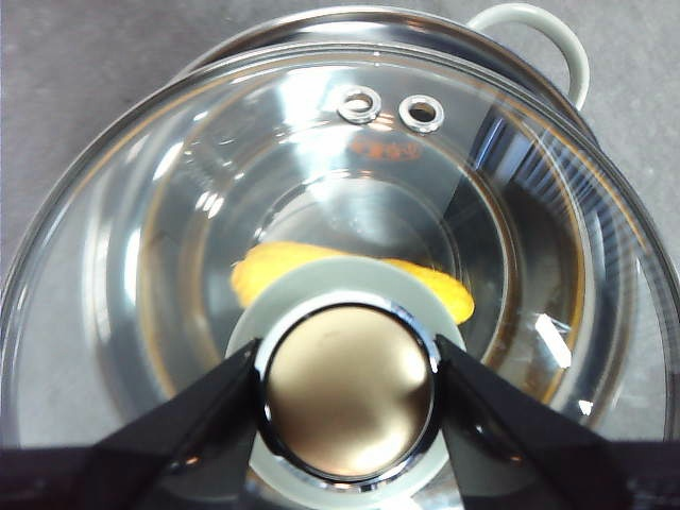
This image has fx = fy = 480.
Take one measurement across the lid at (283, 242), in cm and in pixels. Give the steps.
Real size ~ 23.7 cm
Endpoints: (25, 245), (657, 238)
Size in pixels = sqrt((657 - 25)**2 + (245 - 238)**2) = 632 px
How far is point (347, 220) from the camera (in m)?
0.30
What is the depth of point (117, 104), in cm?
35.3
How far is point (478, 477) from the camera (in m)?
0.10
